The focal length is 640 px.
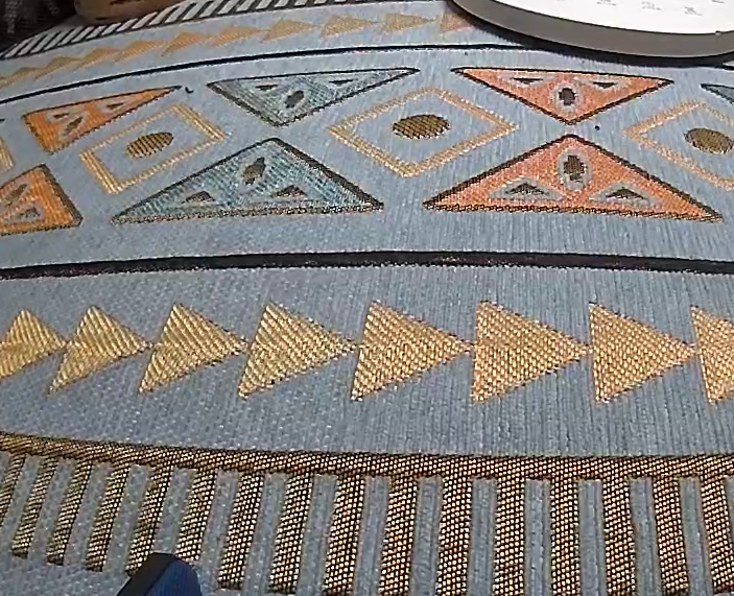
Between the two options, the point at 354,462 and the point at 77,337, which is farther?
the point at 77,337

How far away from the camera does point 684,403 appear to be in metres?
0.126

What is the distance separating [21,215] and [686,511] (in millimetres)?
223

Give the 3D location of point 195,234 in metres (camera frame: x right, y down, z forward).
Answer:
(-0.050, -0.019, 0.183)

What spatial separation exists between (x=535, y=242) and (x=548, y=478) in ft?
0.226

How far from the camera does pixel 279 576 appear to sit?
111mm

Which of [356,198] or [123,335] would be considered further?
[356,198]

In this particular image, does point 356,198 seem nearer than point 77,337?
No

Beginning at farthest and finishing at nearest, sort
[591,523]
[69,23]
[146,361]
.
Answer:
[69,23] → [146,361] → [591,523]

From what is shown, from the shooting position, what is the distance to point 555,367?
136 millimetres

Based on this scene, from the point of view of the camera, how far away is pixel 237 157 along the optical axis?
208 mm

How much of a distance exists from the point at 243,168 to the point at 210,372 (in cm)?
8.1

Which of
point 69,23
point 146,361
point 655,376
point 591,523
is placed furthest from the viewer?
point 69,23

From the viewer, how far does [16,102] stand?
0.917 ft

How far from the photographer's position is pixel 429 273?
16.0cm

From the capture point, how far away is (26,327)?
0.547ft

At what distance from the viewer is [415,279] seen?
0.160 meters

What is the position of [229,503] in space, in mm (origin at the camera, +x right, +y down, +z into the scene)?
(-29, 40, 123)

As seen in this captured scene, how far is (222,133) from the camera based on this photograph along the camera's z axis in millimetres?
221

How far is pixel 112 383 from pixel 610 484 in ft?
0.382

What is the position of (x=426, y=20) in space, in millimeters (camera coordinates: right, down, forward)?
(23, -127, 272)

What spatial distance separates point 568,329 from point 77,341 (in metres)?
0.125

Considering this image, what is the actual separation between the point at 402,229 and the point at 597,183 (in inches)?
2.38
